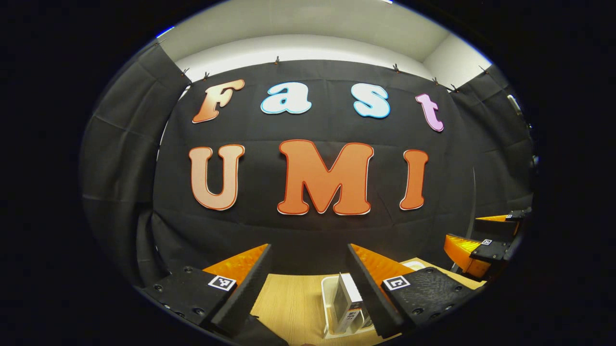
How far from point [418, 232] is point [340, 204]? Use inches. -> 20.1 inches
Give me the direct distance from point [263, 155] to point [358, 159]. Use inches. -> 15.3 inches
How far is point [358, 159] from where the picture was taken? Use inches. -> 23.5 inches
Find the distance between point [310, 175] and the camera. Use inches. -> 23.3 inches
